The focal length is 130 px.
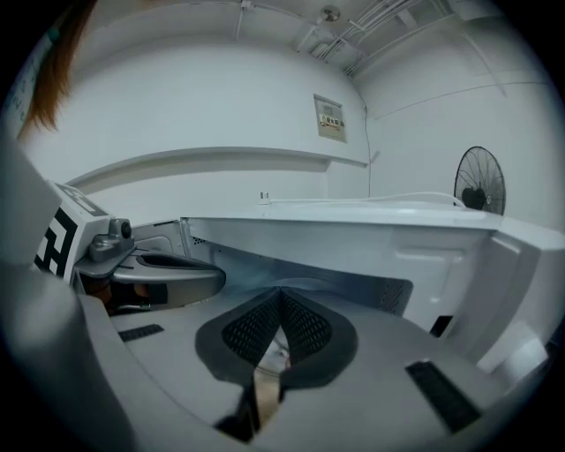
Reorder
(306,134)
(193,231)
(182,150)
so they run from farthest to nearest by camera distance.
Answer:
(306,134) → (182,150) → (193,231)

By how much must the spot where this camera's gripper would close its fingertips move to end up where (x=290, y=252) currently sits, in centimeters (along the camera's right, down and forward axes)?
(1.2, -3.0, -1.2)

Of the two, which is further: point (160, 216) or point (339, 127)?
point (339, 127)

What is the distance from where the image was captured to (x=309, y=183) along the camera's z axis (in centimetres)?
140.8

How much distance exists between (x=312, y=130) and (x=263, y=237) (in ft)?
4.849

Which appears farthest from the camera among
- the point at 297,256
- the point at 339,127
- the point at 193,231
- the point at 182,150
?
the point at 339,127

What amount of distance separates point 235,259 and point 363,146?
201.8 cm

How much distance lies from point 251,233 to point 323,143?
4.894 feet

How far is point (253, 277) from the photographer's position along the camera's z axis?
1.183 feet

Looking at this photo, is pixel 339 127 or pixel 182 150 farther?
pixel 339 127

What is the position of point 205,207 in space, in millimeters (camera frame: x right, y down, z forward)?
(-664, -116, 1030)

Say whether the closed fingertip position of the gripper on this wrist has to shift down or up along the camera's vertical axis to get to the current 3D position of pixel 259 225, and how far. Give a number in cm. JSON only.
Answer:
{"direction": "up", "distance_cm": 5.0}

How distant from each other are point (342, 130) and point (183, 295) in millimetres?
1925

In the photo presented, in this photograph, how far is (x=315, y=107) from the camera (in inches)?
46.45

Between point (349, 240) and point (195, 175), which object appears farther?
point (195, 175)

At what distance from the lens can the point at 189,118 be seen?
29.63 inches

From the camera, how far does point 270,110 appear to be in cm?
99.7

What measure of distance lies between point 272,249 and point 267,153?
1.249m

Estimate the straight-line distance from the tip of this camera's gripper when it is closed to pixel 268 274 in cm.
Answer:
32.0

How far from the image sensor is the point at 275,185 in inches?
49.65

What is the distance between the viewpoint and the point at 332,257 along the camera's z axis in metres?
0.079

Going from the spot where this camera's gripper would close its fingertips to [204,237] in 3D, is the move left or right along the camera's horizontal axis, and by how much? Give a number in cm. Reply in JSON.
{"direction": "left", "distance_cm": 10.5}

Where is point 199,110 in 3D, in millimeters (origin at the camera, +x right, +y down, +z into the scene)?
(-676, -889, 769)

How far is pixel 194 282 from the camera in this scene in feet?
0.313

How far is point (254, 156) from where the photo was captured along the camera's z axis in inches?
44.89

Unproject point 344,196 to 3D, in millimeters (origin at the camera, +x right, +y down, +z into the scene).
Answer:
(750, -309, 1526)

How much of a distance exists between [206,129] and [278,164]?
2.332 feet
